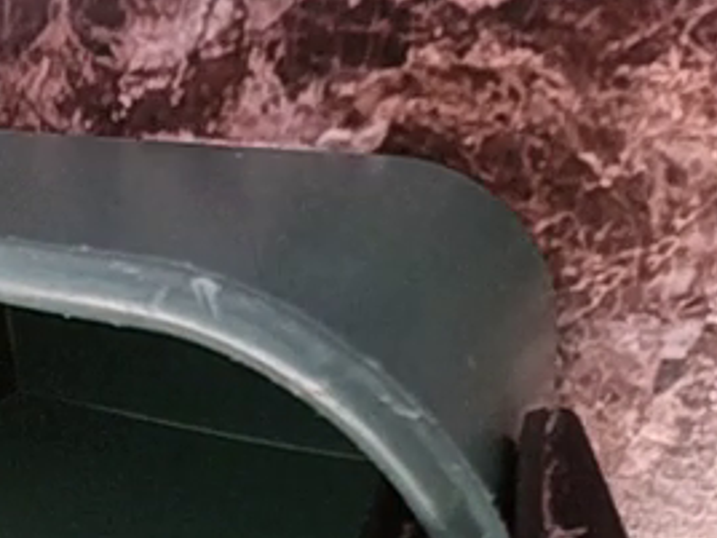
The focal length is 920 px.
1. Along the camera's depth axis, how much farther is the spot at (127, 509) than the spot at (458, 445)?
7.9 cm
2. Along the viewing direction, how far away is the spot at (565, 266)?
14.0 cm
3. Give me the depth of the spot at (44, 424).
16.5 cm
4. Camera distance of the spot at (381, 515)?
6.5 cm
